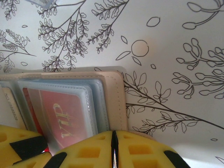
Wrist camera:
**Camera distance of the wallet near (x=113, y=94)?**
Looking through the camera, the wallet near (x=113, y=94) is about 0.080 m away.

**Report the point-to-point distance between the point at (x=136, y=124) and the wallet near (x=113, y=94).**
The distance of the point at (x=136, y=124) from the wallet near (x=113, y=94) is about 0.027 m.

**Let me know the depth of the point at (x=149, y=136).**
The point at (x=149, y=136) is at a depth of 0.088 m.

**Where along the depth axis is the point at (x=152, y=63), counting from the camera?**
Along the camera's viewing axis, the point at (x=152, y=63) is 0.072 m out.

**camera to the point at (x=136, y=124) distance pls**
Seen from the camera, the point at (x=136, y=124) lies at a depth of 0.088 m.

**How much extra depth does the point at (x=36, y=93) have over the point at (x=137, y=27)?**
Relative to the point at (x=137, y=27), the point at (x=36, y=93) is further back by 0.026 m.

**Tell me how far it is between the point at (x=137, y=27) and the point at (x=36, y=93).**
The straight-line distance between the point at (x=137, y=27) and the point at (x=36, y=93) is 0.078 m.

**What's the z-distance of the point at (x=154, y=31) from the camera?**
The point at (x=154, y=31) is at a depth of 0.066 m.

